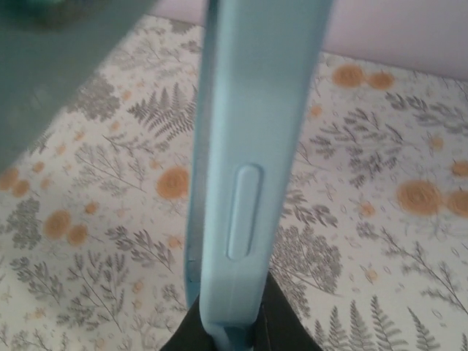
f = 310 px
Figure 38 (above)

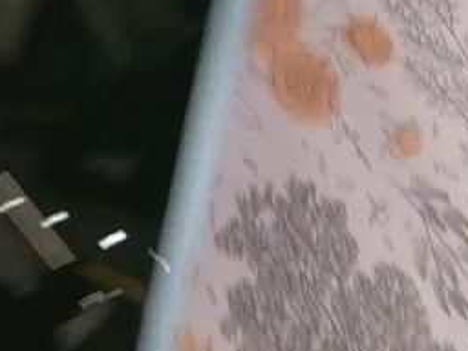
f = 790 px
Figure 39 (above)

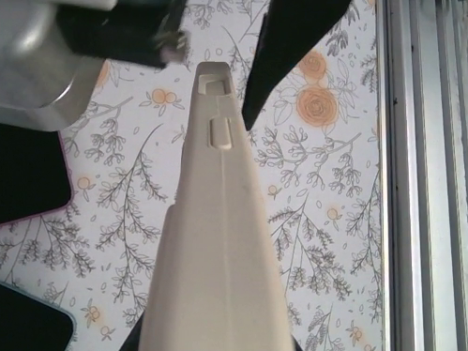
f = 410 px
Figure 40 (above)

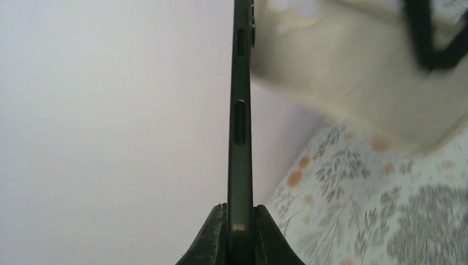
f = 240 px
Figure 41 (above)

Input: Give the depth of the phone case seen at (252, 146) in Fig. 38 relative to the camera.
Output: 42 millimetres.
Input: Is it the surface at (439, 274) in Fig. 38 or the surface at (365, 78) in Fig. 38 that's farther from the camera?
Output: The surface at (365, 78) in Fig. 38.
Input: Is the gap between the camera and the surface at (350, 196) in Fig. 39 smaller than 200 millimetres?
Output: No.
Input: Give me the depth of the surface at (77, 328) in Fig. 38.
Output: 349 millimetres.
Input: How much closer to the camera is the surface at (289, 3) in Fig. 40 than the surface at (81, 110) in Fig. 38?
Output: 407 millimetres.
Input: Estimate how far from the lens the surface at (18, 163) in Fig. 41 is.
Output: 370 millimetres.
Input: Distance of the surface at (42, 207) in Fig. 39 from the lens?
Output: 129 millimetres.
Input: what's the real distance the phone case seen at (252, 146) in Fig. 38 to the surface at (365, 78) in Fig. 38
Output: 411 millimetres.
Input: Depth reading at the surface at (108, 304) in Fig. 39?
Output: 134 millimetres.
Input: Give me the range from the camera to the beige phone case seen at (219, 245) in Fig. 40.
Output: 61 millimetres.
